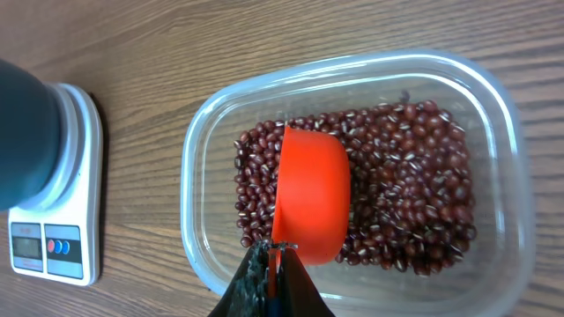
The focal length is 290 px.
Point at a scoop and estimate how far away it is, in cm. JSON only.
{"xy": [310, 224], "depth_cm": 12.0}
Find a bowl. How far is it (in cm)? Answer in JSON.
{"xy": [477, 289], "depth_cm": 15.7}
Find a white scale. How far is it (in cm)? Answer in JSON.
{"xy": [51, 221], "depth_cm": 31.1}
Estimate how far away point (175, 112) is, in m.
0.274
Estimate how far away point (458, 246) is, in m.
0.130
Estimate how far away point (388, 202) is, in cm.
15.8
